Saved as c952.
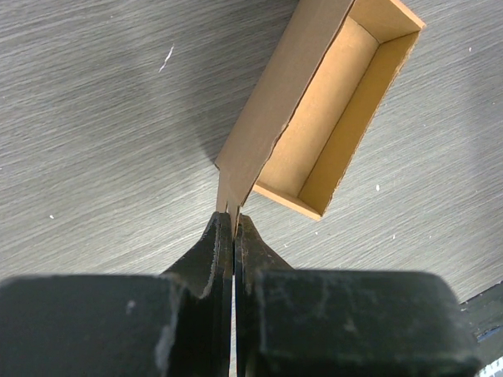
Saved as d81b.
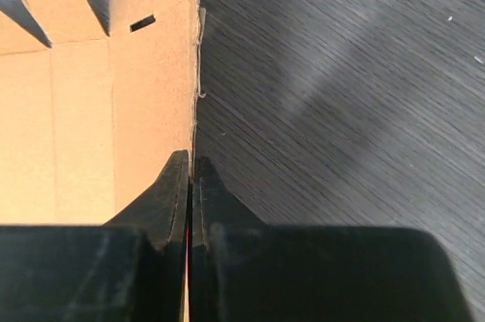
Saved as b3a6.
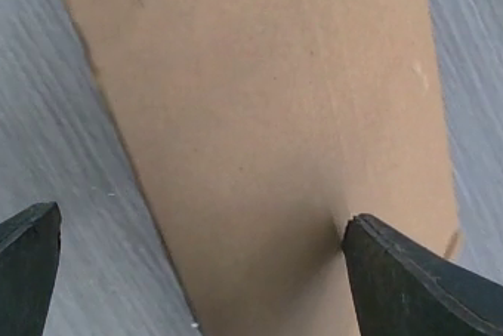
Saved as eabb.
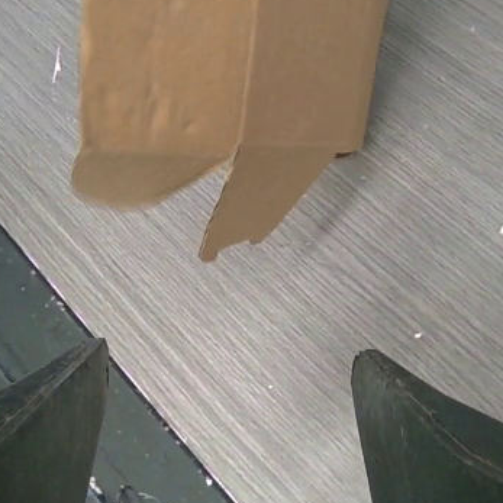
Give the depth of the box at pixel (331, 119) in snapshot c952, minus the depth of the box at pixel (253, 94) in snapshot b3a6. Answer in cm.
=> 17.7 cm.
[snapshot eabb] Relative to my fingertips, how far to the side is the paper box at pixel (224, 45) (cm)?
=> Left by 0.2 cm.
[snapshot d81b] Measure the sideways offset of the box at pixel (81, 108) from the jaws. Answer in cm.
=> Left by 7.3 cm.
